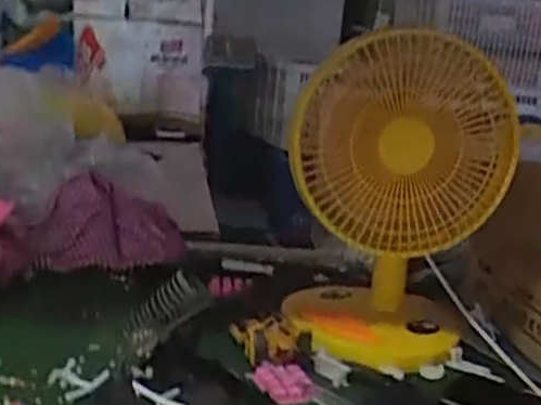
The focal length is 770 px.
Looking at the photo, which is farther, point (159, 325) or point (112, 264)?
point (112, 264)

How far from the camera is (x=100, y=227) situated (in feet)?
3.140

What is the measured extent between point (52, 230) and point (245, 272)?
0.255m

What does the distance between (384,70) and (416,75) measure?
0.267ft

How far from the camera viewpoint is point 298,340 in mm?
749

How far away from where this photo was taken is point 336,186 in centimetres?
74.4

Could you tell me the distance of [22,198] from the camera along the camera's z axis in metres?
1.028

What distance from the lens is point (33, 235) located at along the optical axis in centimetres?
100.1

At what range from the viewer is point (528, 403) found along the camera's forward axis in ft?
2.304

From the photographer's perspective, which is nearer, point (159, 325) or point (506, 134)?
point (159, 325)

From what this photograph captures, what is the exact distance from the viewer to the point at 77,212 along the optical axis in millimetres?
1016

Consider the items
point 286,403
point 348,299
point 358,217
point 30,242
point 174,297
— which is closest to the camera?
point 174,297

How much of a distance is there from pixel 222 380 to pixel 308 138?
0.777 ft

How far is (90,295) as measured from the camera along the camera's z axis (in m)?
0.928

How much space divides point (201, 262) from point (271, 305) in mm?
114

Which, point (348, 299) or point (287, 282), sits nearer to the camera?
point (348, 299)

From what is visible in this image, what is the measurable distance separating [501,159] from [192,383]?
0.365 m

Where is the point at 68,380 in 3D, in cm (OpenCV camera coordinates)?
(-17.6, 15.6, 67.7)

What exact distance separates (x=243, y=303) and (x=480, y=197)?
0.314 m

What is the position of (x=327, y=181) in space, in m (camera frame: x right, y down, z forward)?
(0.055, -0.020, 0.735)

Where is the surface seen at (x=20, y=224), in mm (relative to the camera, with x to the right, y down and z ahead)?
(-325, 29, 1005)

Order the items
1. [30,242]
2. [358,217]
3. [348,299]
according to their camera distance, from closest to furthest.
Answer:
[358,217] < [348,299] < [30,242]

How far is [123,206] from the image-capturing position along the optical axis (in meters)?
0.977
